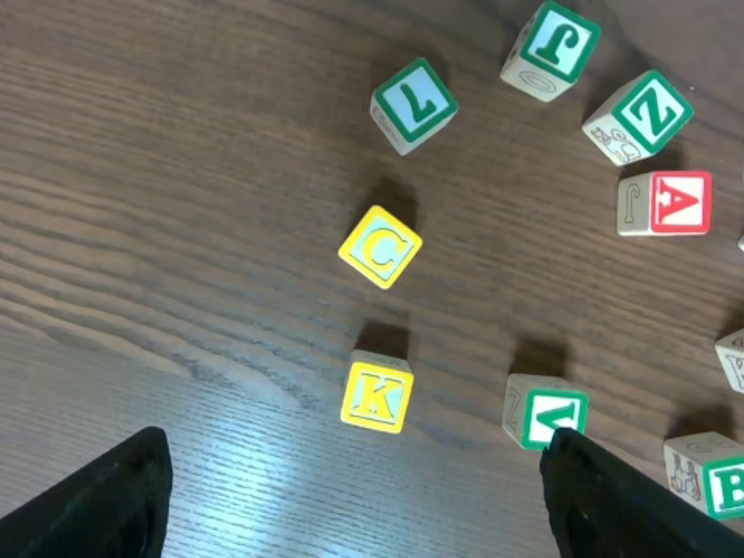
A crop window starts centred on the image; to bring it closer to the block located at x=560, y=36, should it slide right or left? right
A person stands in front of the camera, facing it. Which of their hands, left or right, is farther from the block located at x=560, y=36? right
